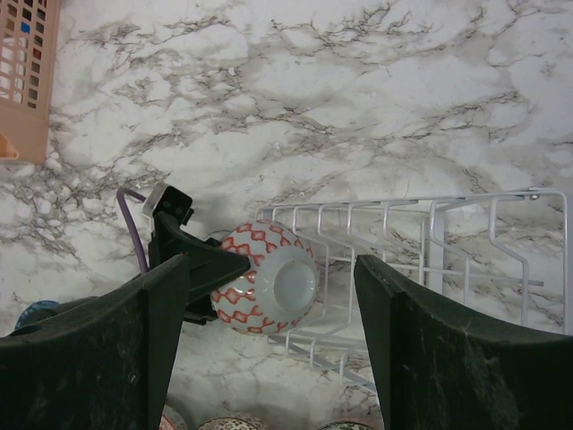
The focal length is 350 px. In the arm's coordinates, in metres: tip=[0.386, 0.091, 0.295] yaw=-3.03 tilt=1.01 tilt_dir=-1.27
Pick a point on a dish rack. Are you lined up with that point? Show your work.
Dish rack: at (494, 253)
Spot straight below the gripper: (345, 254)
Error right in the image ≈ 0.159 m
Error up in the image ≈ 0.000 m
Image right, in the arm's axes = (cos(yaw), sin(yaw)) = (cos(-3.03), sin(-3.03)) = (-0.994, -0.111)
Image up, in the arm's axes = (-sin(yaw), cos(yaw)) = (0.111, -0.994)
Move = error right × image right + error up × image up = 0.159 × (-0.994, -0.111) + 0.000 × (0.111, -0.994) = (-0.158, -0.018) m
New position = tip + move = (0.386, 0.091) + (-0.158, -0.018) = (0.228, 0.073) m
Distance to move = √((-0.158)² + (-0.018)²) = 0.159 m
Lined up (within 0.02 m)? 0.159 ≥ 0.02, so no
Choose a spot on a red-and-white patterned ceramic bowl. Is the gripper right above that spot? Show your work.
Red-and-white patterned ceramic bowl: at (265, 302)
Spot straight below the gripper: (345, 254)
Error right in the image ≈ -0.056 m
Error up in the image ≈ -0.040 m
Image right, in the arm's axes = (cos(yaw), sin(yaw)) = (cos(-3.03), sin(-3.03)) = (-0.994, -0.111)
Image up, in the arm's axes = (-sin(yaw), cos(yaw)) = (0.111, -0.994)
Move = error right × image right + error up × image up = -0.056 × (-0.994, -0.111) + (-0.040) × (0.111, -0.994) = (0.051, 0.046) m
New position = tip + move = (0.386, 0.091) + (0.051, 0.046) = (0.437, 0.137) m
Distance to move = √(0.051² + 0.046²) = 0.069 m
Lined up (within 0.02 m)? 0.069 ≥ 0.02, so no
